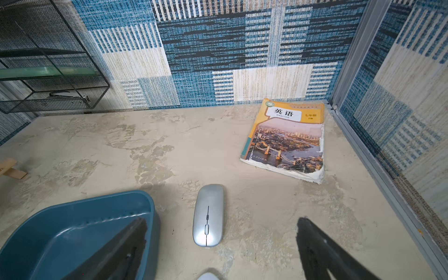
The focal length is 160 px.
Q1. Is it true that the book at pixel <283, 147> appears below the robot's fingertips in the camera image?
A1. No.

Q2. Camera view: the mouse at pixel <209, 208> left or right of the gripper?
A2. The mouse at pixel <209, 208>? left.

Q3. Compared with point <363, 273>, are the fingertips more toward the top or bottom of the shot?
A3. The fingertips are closer to the top edge than point <363, 273>.

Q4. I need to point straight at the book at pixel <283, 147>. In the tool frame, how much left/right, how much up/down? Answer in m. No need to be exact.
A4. The alignment correction needed for the book at pixel <283, 147> in the gripper frame is 0.16 m right and 0.11 m down.

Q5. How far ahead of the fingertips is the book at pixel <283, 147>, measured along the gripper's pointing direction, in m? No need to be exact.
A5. Looks like 0.29 m.

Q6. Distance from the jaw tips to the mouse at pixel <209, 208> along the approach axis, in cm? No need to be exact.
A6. Looks like 16 cm.

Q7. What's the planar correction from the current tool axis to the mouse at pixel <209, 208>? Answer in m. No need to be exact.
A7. Move the gripper 0.03 m left and 0.17 m down.

